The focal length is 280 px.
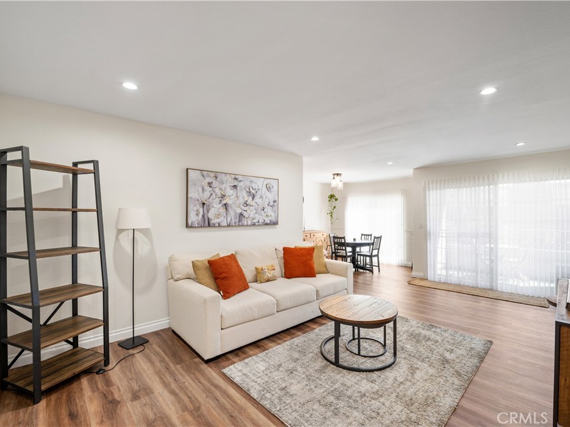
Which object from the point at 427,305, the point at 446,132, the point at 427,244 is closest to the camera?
the point at 446,132

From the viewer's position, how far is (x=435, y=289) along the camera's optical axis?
514 cm

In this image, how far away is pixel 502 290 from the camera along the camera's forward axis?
4.95 m

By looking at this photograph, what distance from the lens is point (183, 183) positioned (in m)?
3.65

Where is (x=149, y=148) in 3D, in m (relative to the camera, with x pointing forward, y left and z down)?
(3.39, 1.61, -0.78)

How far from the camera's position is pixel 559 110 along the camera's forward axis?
2714 mm

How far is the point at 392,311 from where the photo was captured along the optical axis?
2.61m

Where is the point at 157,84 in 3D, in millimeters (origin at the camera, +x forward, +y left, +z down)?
(2338, 1044, -1066)

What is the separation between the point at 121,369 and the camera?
8.46ft

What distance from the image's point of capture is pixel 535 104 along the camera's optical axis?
2.56 m

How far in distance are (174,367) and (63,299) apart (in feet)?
3.56

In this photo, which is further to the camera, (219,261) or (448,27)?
(219,261)

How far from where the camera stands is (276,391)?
7.27 feet

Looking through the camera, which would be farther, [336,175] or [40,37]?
[336,175]

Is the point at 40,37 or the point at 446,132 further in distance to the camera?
the point at 446,132

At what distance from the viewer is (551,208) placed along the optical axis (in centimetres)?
443

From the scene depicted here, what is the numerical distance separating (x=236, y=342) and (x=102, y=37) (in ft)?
8.89

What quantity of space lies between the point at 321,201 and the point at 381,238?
2.18 metres

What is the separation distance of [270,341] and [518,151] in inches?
195

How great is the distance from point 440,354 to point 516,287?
3345mm

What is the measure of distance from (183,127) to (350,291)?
129 inches

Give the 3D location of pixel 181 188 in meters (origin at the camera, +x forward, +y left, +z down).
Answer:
(3.64, 1.32, -0.32)

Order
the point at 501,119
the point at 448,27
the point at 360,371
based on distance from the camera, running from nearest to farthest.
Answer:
the point at 448,27 → the point at 360,371 → the point at 501,119
